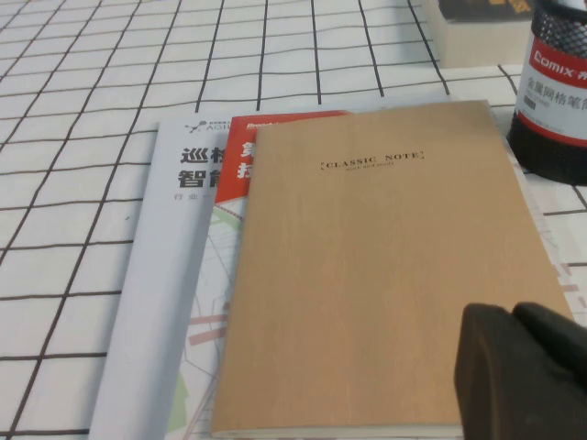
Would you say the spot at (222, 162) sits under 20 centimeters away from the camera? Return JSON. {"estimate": false}
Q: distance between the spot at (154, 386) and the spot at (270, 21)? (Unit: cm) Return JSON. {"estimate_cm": 41.2}
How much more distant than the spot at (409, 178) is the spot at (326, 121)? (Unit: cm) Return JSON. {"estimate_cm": 5.5}
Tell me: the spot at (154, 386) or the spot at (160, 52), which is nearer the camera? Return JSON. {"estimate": "spot at (154, 386)"}
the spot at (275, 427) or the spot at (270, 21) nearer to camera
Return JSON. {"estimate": "spot at (275, 427)"}
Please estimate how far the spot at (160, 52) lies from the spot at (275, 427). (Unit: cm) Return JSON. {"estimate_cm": 41.8}
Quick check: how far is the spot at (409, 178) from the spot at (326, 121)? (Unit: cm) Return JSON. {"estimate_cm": 8.3}
